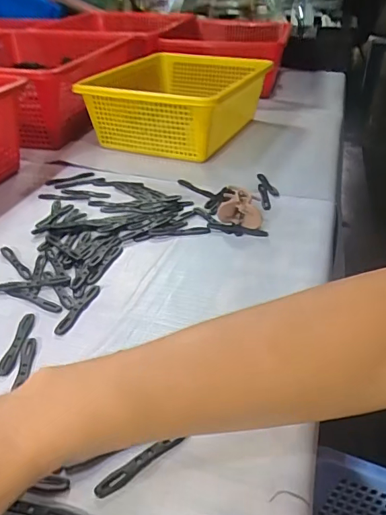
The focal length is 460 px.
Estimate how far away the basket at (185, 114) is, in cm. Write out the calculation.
Edges: (72, 88), (259, 101)
Real size ≈ 32.6 cm
Apparent size = √((259 − 72)² + (101 − 88)²) = 187 px
Distance from the camera = focal length × real size ÷ apparent size = 460 × 32.6 ÷ 187 = 80.2 cm
